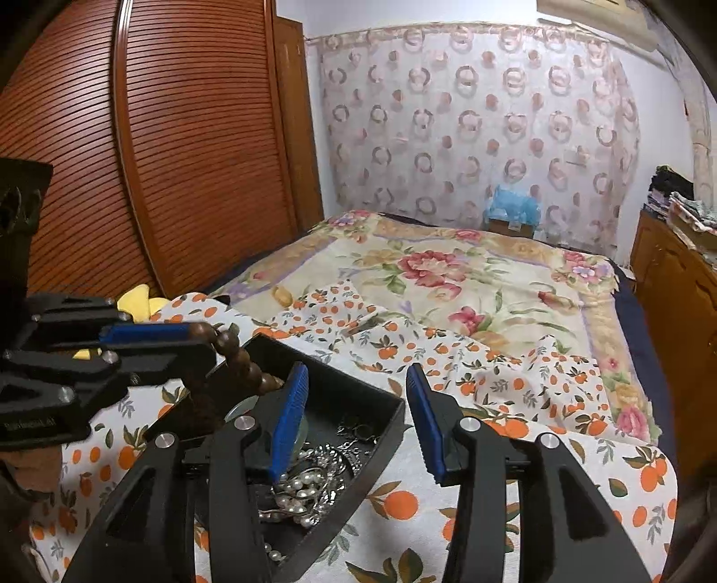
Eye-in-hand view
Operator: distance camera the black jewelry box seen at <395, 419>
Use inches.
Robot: 5.3in.
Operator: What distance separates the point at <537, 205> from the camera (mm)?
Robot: 1428mm.
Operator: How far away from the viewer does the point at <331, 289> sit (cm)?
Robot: 85.3cm.
